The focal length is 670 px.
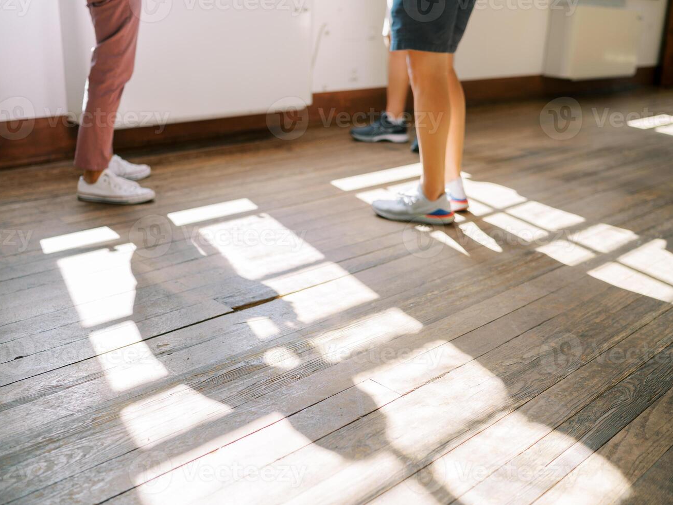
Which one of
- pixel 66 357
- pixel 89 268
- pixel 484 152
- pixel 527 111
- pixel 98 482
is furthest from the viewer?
pixel 527 111

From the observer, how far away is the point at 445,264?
1.78 m

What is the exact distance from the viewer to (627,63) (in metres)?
5.46

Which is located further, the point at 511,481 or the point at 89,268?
the point at 89,268

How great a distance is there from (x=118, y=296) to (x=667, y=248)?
1.52m

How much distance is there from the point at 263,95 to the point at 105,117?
107 cm

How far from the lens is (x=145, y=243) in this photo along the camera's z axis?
6.05 ft

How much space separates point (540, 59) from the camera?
5.09 metres

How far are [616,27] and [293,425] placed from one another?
5123 mm

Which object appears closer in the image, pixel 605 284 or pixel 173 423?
pixel 173 423

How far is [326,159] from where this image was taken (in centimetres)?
286

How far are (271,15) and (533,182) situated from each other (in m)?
1.33

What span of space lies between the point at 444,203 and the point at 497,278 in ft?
1.38

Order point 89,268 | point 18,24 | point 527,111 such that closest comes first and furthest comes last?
point 89,268 → point 18,24 → point 527,111

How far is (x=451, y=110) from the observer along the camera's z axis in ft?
6.85

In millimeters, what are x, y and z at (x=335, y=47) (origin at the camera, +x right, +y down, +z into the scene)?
(-6, -1084, 3569)

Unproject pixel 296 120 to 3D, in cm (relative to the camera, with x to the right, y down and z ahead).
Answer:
(-20, -67, 342)

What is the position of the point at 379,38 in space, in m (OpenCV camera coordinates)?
(0.24, -1.19, 3.76)

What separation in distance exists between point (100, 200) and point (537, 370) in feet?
4.92

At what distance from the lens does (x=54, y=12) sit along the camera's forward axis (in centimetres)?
250

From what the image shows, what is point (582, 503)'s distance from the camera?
3.08 ft

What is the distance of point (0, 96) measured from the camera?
2431 mm

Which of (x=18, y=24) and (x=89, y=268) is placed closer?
(x=89, y=268)
